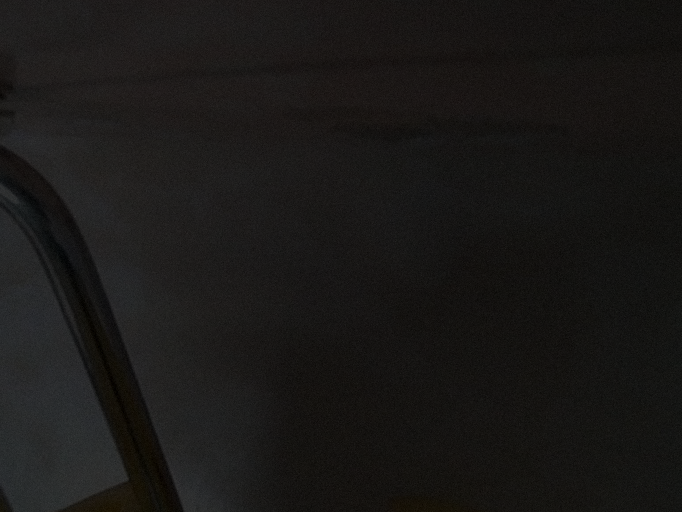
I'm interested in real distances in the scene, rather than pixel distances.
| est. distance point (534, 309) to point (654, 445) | 2 cm |
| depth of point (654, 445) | 9 cm |
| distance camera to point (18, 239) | 12 cm |
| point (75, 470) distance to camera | 11 cm |
